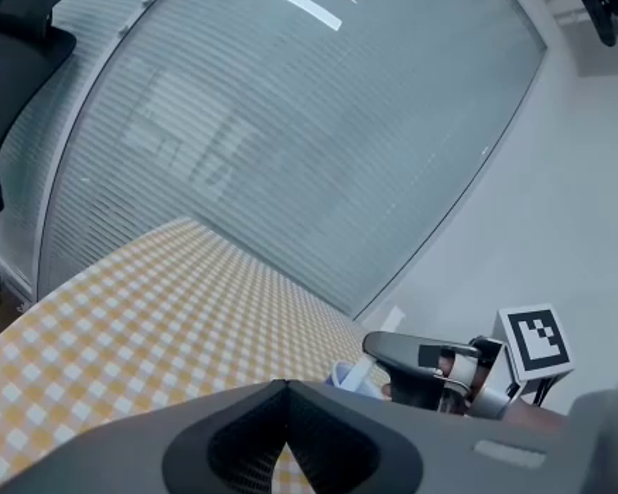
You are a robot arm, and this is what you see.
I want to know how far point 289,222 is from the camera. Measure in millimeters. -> Roughly 579mm.
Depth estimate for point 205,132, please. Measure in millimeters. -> 479mm.
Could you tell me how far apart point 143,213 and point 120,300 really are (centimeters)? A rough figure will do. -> The distance is about 45cm.
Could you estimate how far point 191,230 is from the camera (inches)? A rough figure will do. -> It's 16in away.
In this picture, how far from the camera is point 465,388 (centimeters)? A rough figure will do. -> 14cm or so.
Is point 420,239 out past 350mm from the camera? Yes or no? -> yes
